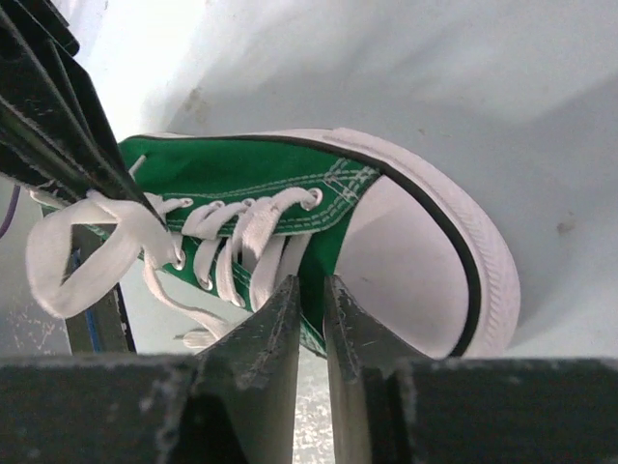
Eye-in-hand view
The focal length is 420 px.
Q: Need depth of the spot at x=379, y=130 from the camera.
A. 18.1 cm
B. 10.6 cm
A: A
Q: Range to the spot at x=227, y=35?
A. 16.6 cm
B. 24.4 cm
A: B
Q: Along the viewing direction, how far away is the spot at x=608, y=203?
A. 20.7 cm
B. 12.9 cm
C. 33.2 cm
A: B
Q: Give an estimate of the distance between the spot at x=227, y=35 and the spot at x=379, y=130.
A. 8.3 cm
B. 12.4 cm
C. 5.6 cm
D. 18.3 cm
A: B
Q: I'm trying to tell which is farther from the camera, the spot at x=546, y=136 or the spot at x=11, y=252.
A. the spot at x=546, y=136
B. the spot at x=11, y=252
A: B
